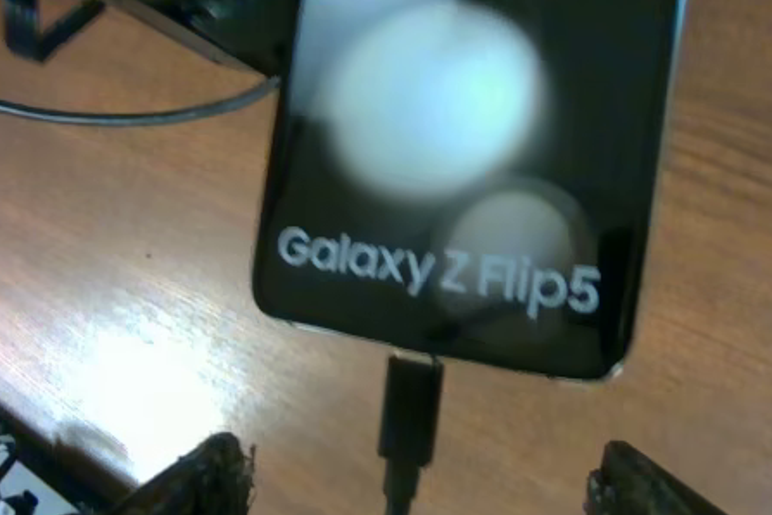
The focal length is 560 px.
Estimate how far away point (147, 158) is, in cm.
40.8
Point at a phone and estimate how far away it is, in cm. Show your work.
Position in the image: (470, 130)
Edge pixels: (279, 109), (656, 169)
Apparent size = sqrt((656 - 279)^2 + (169 - 109)^2) = 382 px
Physical size: about 6.8 cm
Distance from the camera = focal length * physical size / apparent size = 560 * 6.8 / 382 = 10.0 cm
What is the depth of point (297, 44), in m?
0.10
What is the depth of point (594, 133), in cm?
8.8
